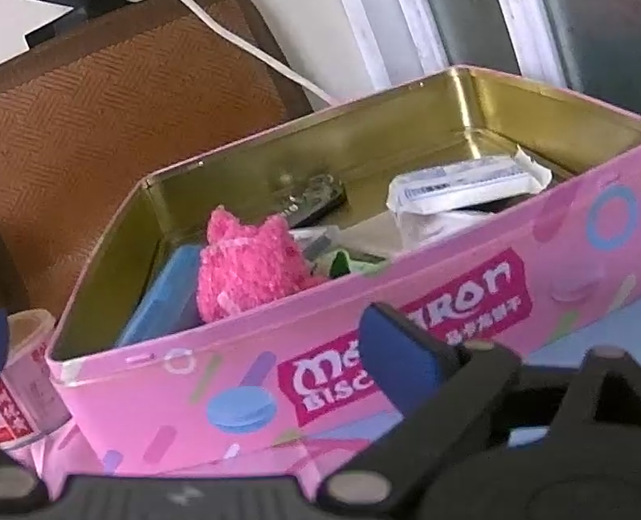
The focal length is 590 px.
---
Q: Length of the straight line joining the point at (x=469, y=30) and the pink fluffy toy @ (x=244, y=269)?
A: approx. 40.0 cm
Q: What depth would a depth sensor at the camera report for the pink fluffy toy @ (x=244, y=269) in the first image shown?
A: approx. 26.7 cm
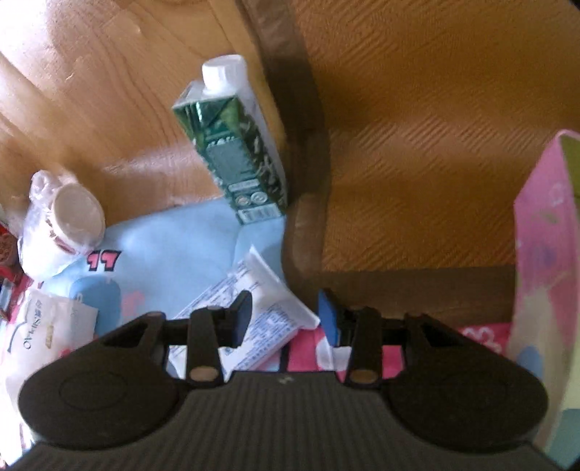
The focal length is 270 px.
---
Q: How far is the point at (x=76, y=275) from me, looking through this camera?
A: approx. 25.6 cm
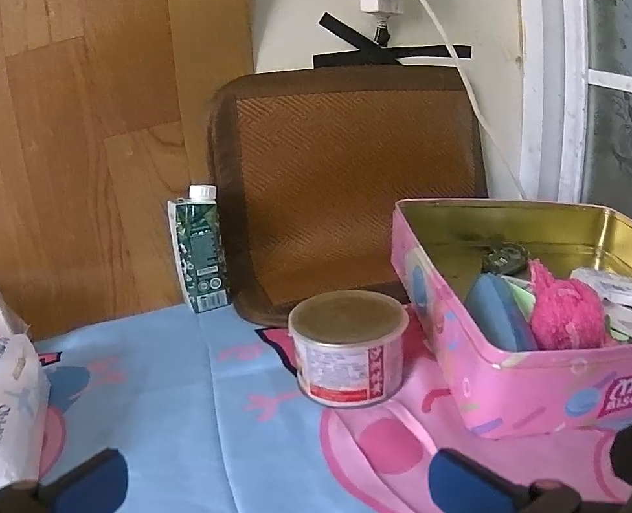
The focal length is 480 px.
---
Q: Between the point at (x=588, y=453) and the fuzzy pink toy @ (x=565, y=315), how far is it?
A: approx. 9.7 cm
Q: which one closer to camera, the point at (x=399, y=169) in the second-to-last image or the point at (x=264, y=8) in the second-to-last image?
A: the point at (x=264, y=8) in the second-to-last image
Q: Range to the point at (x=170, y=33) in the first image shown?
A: approx. 52.7 cm
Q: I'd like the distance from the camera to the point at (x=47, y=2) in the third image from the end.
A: approx. 49.5 cm
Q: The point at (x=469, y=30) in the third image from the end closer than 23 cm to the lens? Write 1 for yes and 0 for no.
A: 0
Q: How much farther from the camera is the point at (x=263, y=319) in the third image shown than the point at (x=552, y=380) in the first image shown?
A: 36.4 cm
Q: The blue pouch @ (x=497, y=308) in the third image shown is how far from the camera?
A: approx. 33.8 cm
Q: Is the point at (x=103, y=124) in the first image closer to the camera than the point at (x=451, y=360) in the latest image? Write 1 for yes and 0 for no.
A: 0
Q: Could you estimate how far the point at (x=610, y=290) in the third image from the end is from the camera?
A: approx. 24.4 cm
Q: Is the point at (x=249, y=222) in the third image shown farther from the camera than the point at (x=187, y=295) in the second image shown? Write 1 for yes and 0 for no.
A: 1
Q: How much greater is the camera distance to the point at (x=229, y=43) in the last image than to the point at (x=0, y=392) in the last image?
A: approx. 20.7 cm
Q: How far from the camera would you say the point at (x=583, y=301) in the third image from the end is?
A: approx. 24.3 cm
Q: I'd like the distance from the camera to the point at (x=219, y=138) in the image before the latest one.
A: approx. 15.2 cm
